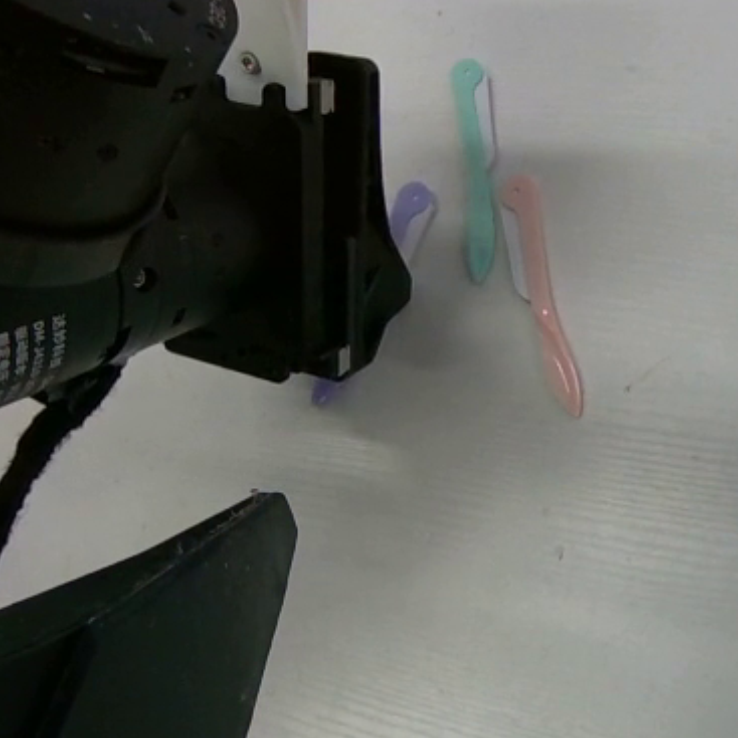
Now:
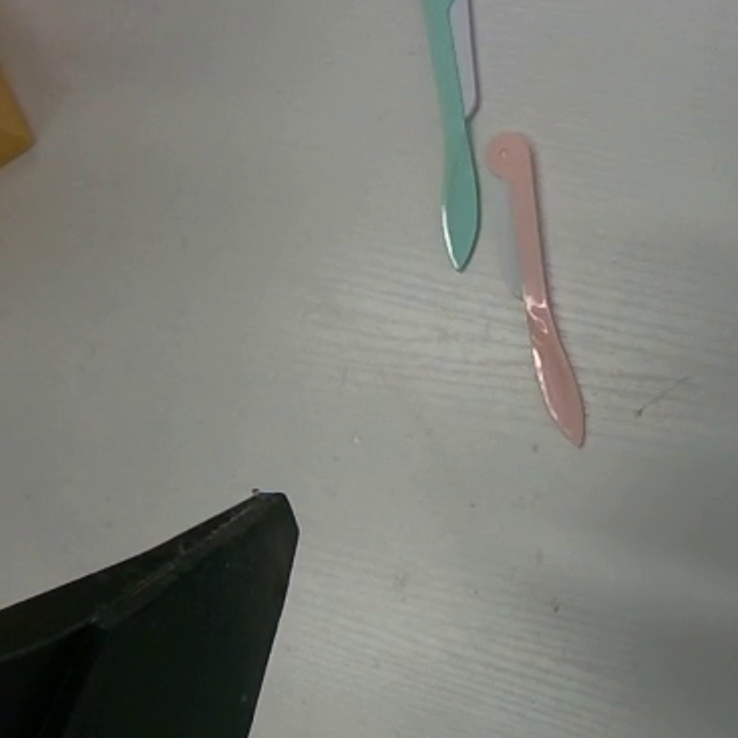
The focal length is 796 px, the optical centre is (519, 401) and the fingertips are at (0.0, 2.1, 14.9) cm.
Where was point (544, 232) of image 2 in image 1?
[547, 250]
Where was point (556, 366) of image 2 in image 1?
[557, 354]
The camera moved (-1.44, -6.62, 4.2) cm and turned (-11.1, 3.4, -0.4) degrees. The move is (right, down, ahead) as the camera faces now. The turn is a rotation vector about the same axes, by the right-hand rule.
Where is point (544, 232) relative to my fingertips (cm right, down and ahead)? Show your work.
In image 1: (547, 250)
Lens distortion: small
Without the rotation = (547, 250) rotated by (11.1, -3.4, 0.4) degrees = (502, 82)
Parallax in y = 82 − 232 = -150 px
Pixels from centre = 82 − 401 = -319 px
Depth = (focal length × move down − pixels from centre × move ahead) / parallax = (796 × (-6.62) − (-319) × 4.2) / (-150) = (-5269.52 − (-1339.8)) / (-150) = -3929.72 / (-150) = 26.2 cm
Right of the camera = (x − centre x) × depth / focal length = (544 − 519) × 26.2 / 796 = 0.8 cm
Down from the camera = (y − centre y) × depth / focal length = (232 − 401) × 26.2 / 796 = -5.6 cm
Offset = (right, down, depth) − fingertips = (0.8, -5.6, 26.2) − (0.0, 2.1, 14.9) = (0.8, -7.7, 11.3) cm
Between the fingers? no
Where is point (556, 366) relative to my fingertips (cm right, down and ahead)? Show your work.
In image 1: (557, 354)
Lens distortion: small
Without the rotation = (557, 354) rotated by (11.1, -3.4, 0.4) degrees = (511, 196)
Parallax in y = 196 − 366 = -170 px
Pixels from centre = 196 − 401 = -205 px
Depth = (focal length × move down − pixels from centre × move ahead) / parallax = (796 × (-6.62) − (-205) × 4.2) / (-170) = (-5269.52 − (-861)) / (-170) = -4408.52 / (-170) = 25.9 cm
Right of the camera = (x − centre x) × depth / focal length = (556 − 519) × 25.9 / 796 = 1.2 cm
Down from the camera = (y − centre y) × depth / focal length = (366 − 401) × 25.9 / 796 = -1.1 cm
Offset = (right, down, depth) − fingertips = (1.2, -1.1, 25.9) − (0.0, 2.1, 14.9) = (1.2, -3.2, 11.0) cm
Between the fingers? no
